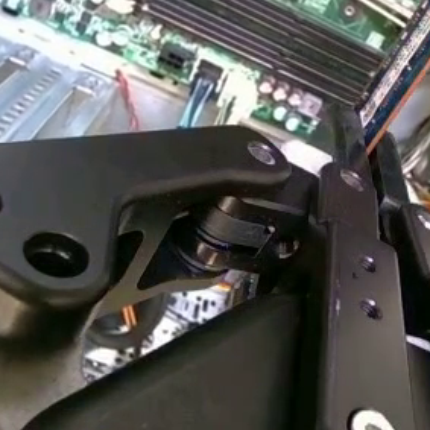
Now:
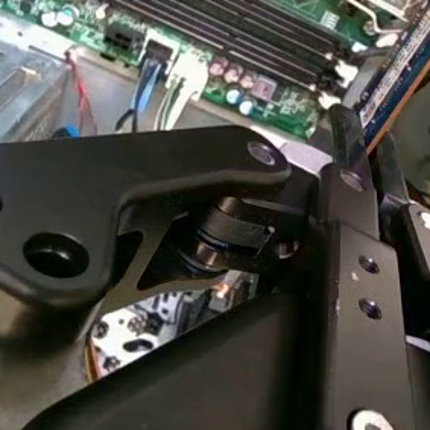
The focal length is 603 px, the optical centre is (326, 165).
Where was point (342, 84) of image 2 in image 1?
hidden
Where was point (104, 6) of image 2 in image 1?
[158, 27]
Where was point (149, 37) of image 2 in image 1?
[201, 56]
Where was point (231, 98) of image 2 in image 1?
[278, 114]
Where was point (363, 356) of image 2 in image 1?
on the gripper
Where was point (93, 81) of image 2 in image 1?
[142, 98]
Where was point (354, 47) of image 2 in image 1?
hidden
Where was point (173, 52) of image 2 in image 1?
[224, 71]
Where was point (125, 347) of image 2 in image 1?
hidden
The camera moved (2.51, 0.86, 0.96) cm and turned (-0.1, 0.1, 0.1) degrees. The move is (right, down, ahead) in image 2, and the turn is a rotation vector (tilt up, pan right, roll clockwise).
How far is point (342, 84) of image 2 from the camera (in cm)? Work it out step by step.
Match in image 1: hidden, so can't triangulate
Depth by eye ≈ 33.2 cm
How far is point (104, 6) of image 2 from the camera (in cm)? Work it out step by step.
Match in image 1: (158, 27)
Lens distortion: small
With the camera's turn undone = (158, 27) rotated by (0.1, -0.1, -0.1) degrees = (157, 26)
Shift in x = 157 - 104 = 53 px
Pixels from centre = 157 - 326 = -169 px
Depth = (focal length * move right - pixels from centre * move ahead) / shift = (603 * 2.51 - (-169) * 0.96) / 53 = (1513.53 - (-162.24)) / 53 = 1675.77 / 53 = 31.6 cm
